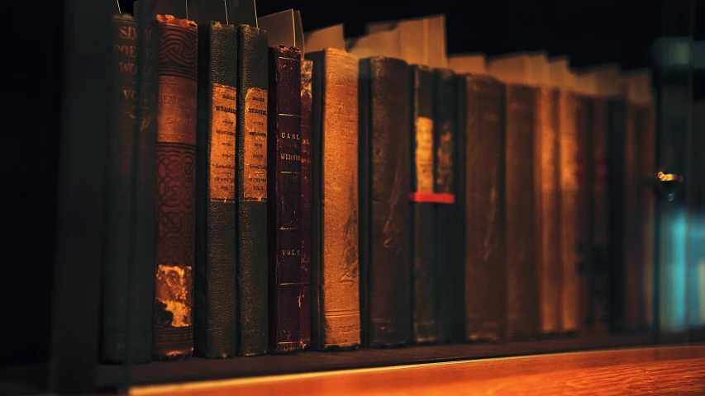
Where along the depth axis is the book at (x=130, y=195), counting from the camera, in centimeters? 68 cm
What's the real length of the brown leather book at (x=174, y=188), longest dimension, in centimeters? 20 cm
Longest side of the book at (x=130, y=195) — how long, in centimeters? 19 cm
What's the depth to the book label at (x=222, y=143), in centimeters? 74 cm
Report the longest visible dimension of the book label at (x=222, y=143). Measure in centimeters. 7 cm
